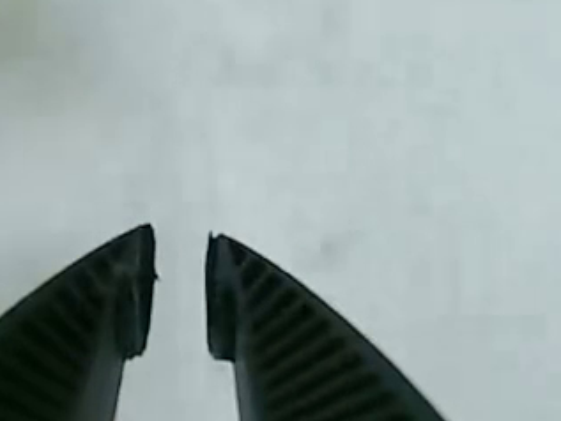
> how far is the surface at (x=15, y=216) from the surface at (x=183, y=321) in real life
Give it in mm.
49 mm.
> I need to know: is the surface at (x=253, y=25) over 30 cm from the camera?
No.
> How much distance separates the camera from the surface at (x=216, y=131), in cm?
17.7 cm.
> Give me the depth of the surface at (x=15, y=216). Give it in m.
0.179 m.
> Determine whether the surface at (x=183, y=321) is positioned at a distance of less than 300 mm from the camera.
Yes.
